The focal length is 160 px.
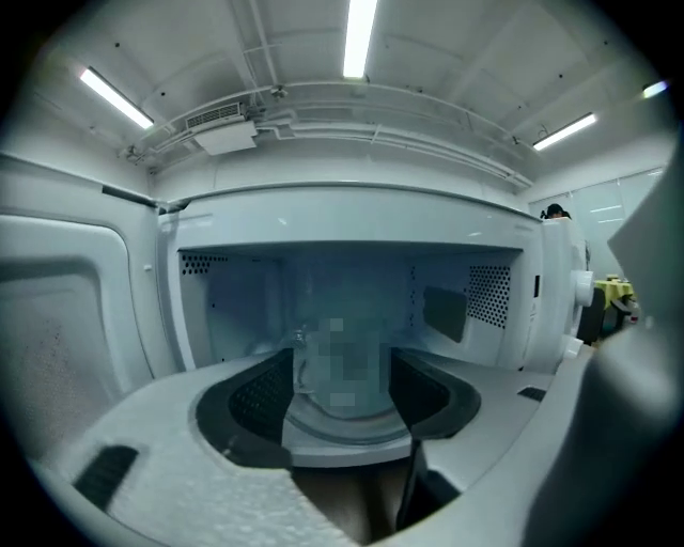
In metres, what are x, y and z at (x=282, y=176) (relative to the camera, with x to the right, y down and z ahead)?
(-0.909, -1.458, 2.178)

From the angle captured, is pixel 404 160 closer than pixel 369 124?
No

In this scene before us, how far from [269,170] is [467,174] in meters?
3.610

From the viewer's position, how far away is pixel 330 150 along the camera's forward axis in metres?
2.209

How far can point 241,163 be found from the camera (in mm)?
2109

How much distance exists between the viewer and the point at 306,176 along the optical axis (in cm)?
220.5

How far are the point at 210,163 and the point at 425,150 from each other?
11.896 feet

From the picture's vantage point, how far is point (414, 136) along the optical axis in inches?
69.22

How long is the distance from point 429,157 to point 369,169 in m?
1.216

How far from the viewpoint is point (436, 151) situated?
194.5cm

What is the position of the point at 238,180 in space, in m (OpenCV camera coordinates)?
(-1.658, -1.478, 2.124)

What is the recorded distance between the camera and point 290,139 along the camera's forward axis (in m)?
2.148

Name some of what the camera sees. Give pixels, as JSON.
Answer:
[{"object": "clear glass cup", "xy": [340, 358]}, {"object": "turntable", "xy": [353, 426]}]

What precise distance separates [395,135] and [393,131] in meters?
0.100

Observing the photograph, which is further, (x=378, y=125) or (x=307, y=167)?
(x=307, y=167)

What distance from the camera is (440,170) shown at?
7.728ft

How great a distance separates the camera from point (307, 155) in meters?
2.189
